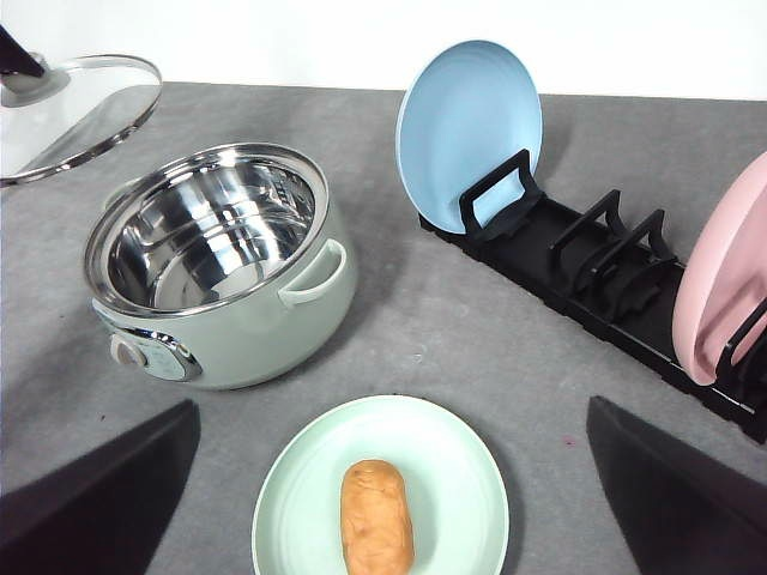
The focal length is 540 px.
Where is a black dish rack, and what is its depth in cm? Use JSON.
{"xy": [571, 256], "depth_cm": 56.9}
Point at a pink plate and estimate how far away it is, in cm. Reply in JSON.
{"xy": [717, 270], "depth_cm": 35.0}
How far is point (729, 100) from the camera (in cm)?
72.2
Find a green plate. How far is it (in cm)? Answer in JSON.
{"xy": [453, 484], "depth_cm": 44.4}
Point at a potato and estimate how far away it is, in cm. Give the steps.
Location: (376, 530)
Edge pixels: (340, 521), (409, 515)
Size in the image = √((409 − 340)² + (521 − 515)²) = 69 px
True size ≈ 5.1 cm
Depth = focal length × true size / size in the image = 540 × 5.1 / 69 = 39.9 cm
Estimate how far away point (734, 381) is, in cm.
44.3
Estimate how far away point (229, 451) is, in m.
0.505
